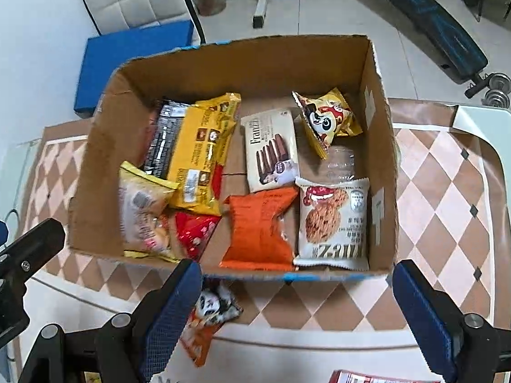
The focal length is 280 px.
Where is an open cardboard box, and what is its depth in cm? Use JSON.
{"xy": [380, 152], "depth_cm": 26.9}
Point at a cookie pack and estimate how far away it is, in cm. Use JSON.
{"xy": [335, 224], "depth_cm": 28.7}
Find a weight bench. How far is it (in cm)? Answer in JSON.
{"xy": [416, 2], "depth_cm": 112.6}
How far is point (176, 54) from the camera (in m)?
0.300
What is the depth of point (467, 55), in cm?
107.1
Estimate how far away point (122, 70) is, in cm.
30.3
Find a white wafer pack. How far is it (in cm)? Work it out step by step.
Position in the image: (271, 147)
Edge pixels: (245, 152), (297, 147)
Size in pixels = sqrt((297 - 245)^2 + (152 - 147)^2) = 52 px
True size: about 6.4 cm
Distance from the camera = focal length * true size / size in pixels = 280 * 6.4 / 52 = 34.5 cm
